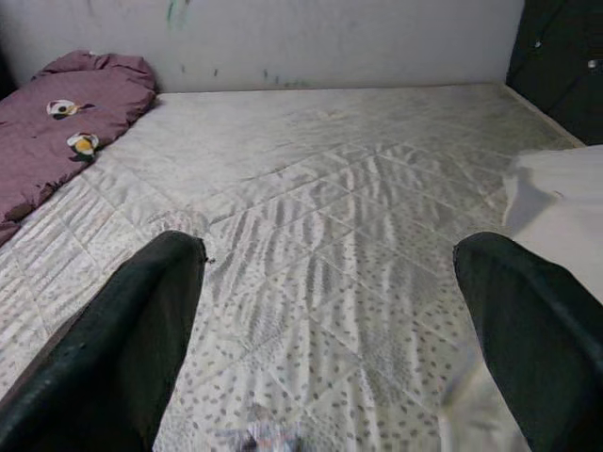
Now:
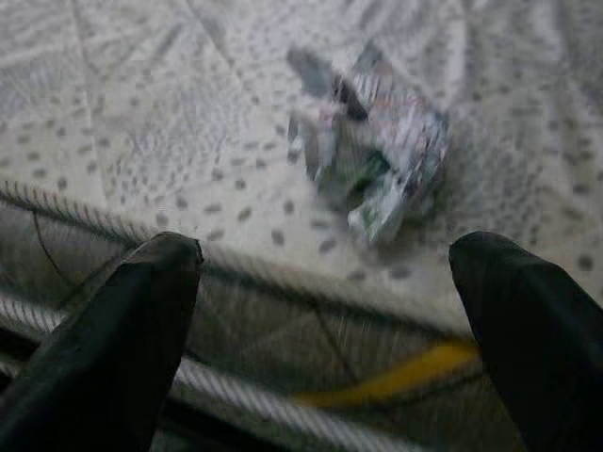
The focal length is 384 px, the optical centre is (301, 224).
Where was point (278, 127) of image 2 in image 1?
[212, 451]
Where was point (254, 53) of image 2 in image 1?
[188, 379]
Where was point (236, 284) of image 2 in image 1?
out of view
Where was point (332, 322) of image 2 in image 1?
out of view
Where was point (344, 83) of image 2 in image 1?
[243, 444]
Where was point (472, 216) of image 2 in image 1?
out of view
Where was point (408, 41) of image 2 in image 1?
[277, 348]
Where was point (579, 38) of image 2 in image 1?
[366, 326]
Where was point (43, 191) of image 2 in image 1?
out of view
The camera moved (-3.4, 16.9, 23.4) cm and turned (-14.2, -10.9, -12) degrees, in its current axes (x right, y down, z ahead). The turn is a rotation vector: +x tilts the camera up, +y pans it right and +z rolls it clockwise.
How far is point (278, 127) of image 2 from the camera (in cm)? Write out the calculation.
Match in image 1: (212, 451)
Lens distortion: small
Corrected for the turn = (212, 451) rotated by (14.2, 10.9, 12) degrees = (261, 320)
Disparity in y = 320 − 127 = 193 px
Pixels from centre = 320 − 224 = 96 px
Depth = (focal length × move down − pixels from centre × move ahead) ÷ disparity = (384 × 16.9 − 96 × 23.4) ÷ 193 = (6489.6 − 2246.4) ÷ 193 = 4243.2 ÷ 193 = 22.0 cm
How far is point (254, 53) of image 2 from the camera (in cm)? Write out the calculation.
Match in image 1: (188, 379)
Lens distortion: small
Corrected for the turn = (188, 379) rotated by (14.2, 10.9, 12) degrees = (251, 256)
Disparity in y = 256 − 53 = 203 px
Pixels from centre = 256 − 224 = 32 px
Depth = (focal length × move down − pixels from centre × move ahead) ÷ disparity = (384 × 16.9 − 32 × 23.4) ÷ 203 = (6489.6 − 748.8) ÷ 203 = 5740.8 ÷ 203 = 28.3 cm
